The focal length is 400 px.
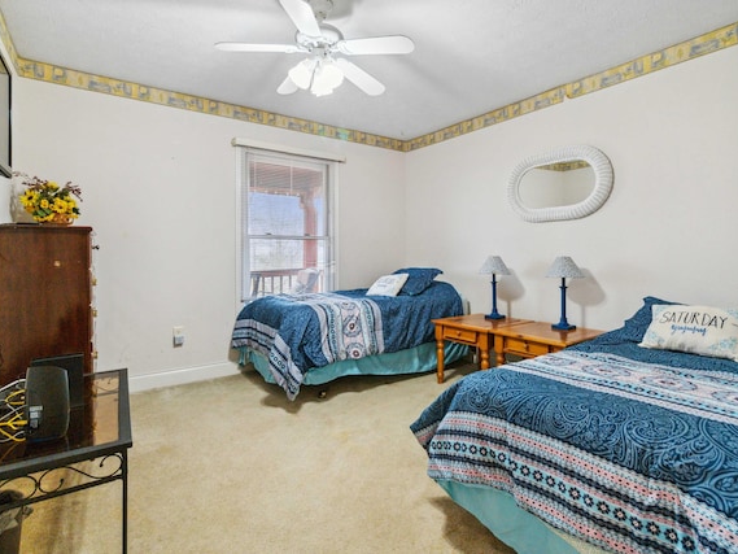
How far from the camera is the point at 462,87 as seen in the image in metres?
3.19

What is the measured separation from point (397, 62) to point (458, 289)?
228 cm

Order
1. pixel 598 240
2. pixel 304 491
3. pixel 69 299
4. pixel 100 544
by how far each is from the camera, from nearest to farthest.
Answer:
pixel 100 544 < pixel 304 491 < pixel 69 299 < pixel 598 240

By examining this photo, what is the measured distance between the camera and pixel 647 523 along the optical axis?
100 centimetres

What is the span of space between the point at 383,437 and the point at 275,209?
244 cm

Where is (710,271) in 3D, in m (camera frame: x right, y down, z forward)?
(2.12, -0.03, 2.46)

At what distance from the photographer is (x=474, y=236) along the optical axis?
13.0 feet

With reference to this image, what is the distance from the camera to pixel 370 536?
1.57 metres

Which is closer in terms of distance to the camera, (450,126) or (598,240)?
(598,240)

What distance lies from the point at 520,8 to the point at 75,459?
2.79 meters

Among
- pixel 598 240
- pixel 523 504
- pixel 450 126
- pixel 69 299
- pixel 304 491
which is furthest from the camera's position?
pixel 450 126

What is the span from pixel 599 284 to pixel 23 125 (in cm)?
433

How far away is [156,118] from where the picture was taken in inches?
128

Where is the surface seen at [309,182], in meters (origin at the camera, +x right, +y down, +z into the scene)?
(-0.62, -0.98, 4.11)

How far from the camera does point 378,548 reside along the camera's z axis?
1.50 meters

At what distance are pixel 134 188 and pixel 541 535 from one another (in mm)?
3455

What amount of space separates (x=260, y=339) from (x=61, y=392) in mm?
2071

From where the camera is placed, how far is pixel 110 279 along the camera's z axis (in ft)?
10.1

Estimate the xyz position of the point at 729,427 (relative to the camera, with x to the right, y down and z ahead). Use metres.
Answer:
(1.02, 0.43, 1.12)

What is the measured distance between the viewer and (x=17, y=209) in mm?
2731

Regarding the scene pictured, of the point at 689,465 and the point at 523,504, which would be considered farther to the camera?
the point at 523,504

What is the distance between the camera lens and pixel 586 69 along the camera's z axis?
2889 mm

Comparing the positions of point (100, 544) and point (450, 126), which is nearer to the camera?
point (100, 544)
